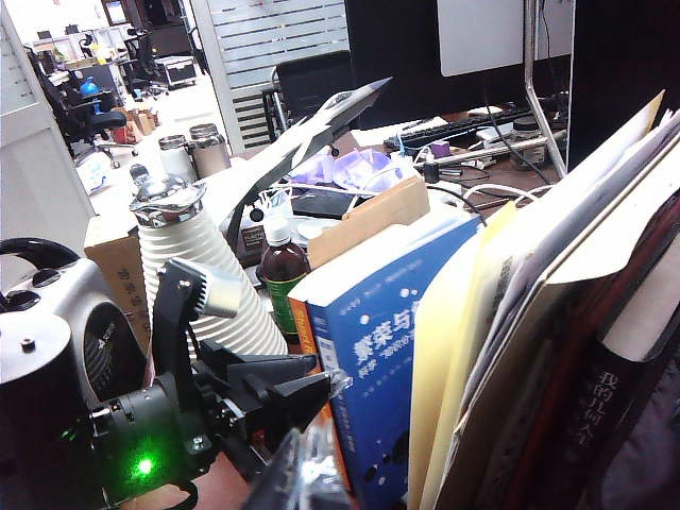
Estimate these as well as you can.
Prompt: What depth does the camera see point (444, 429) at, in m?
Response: 0.273 metres

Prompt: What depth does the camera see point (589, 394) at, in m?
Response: 0.272 metres

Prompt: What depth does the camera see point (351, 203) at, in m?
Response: 0.940 metres

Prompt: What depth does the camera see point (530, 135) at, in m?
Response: 1.085 metres

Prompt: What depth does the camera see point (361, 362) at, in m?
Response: 0.378 metres

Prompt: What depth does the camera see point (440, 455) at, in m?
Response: 0.290 metres

